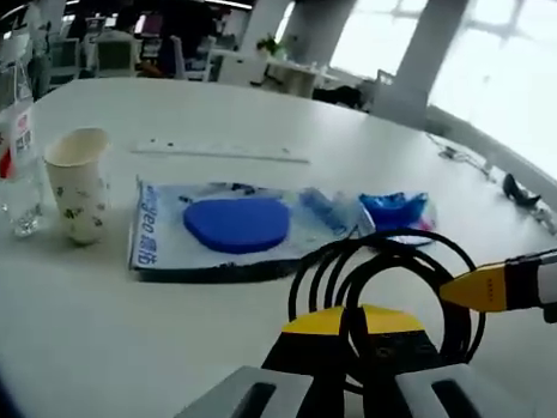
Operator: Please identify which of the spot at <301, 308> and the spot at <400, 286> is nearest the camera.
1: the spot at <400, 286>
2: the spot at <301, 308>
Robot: 2: the spot at <301, 308>
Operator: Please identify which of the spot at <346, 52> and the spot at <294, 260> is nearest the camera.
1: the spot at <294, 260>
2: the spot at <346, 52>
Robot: 1: the spot at <294, 260>
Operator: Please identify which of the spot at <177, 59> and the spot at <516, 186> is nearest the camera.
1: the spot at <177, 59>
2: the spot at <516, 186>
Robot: 2: the spot at <516, 186>
